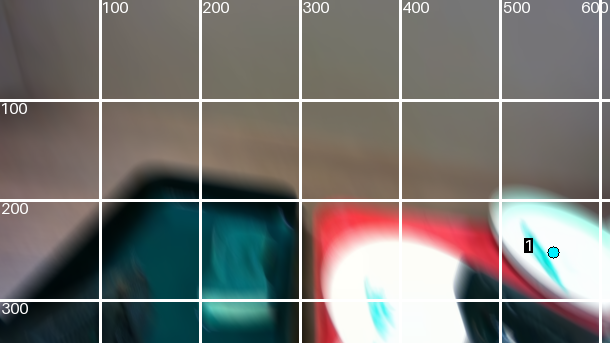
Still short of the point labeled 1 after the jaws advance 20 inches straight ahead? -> No.
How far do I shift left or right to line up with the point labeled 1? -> It's 12.6 inches to the right.
